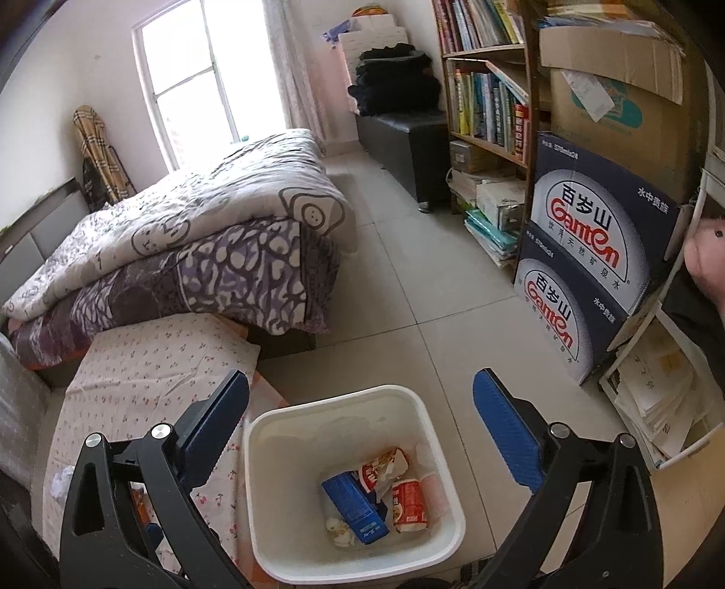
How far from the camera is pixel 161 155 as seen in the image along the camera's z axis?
1.876 metres

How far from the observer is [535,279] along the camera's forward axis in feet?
2.040

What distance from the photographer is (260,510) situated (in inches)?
9.32

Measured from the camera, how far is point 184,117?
177.3cm

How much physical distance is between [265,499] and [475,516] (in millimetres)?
380

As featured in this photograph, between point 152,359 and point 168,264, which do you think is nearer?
point 152,359

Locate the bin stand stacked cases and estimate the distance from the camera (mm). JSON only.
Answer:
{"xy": [589, 254], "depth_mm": 422}

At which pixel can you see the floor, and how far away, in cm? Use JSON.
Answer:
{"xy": [408, 272], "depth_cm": 89.8}

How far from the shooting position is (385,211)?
1.244 metres

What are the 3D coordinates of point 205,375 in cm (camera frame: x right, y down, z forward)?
(-24.8, 12.5, 37.9)

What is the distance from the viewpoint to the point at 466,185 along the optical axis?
2.954ft

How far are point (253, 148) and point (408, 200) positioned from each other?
843mm

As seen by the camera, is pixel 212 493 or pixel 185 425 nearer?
pixel 185 425

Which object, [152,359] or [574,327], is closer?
[152,359]

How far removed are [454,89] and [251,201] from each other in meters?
0.798

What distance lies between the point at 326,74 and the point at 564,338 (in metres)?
2.401

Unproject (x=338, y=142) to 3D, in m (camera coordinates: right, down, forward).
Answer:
(-0.210, -1.337, 2.161)

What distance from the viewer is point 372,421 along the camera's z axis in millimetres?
365

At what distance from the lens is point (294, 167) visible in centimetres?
65.7
